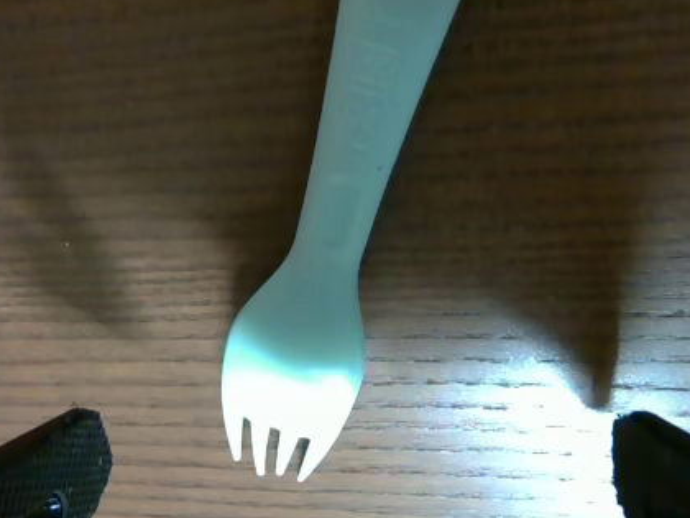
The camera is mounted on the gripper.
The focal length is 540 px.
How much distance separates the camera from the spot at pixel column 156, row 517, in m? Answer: roughly 0.136m
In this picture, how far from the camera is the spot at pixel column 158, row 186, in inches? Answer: roughly 3.9in
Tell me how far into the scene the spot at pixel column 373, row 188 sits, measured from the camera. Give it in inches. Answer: roughly 3.5in
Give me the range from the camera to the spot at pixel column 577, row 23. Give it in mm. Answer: roughly 78mm
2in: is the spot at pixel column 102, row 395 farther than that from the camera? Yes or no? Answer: yes
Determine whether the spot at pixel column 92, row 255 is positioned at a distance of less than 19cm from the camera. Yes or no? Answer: yes
